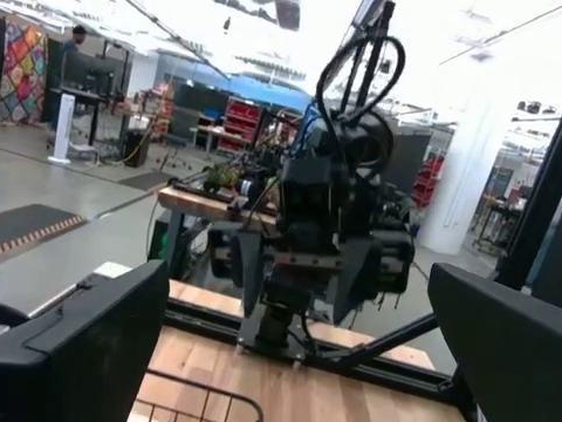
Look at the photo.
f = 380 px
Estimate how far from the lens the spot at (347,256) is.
0.35 meters
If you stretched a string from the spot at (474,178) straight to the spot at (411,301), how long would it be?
1.97 meters
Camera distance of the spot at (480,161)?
4.39 meters
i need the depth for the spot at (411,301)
3.31 meters
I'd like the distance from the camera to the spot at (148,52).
5.23 meters
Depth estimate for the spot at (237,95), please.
5.18 meters
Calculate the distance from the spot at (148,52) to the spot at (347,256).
5.70 meters
